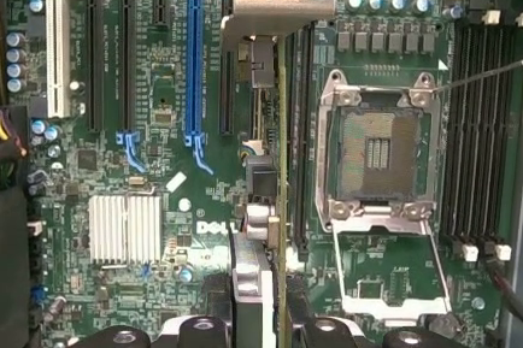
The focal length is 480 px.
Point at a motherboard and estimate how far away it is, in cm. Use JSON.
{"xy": [154, 125], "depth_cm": 29.6}
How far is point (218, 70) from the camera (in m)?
0.292
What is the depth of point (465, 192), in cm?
30.3
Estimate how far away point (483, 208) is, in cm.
30.4
